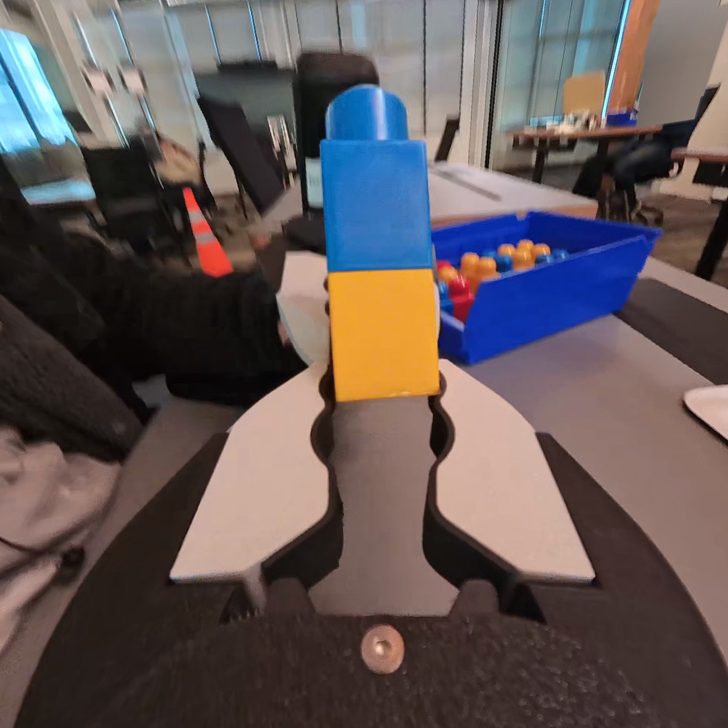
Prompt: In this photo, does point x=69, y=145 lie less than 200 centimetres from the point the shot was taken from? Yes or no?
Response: no

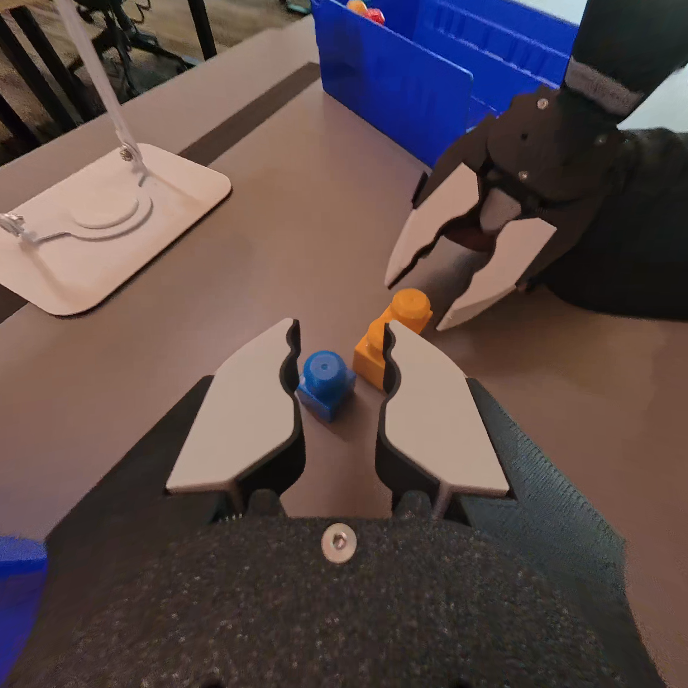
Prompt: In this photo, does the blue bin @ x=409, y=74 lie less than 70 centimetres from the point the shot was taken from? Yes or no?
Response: yes

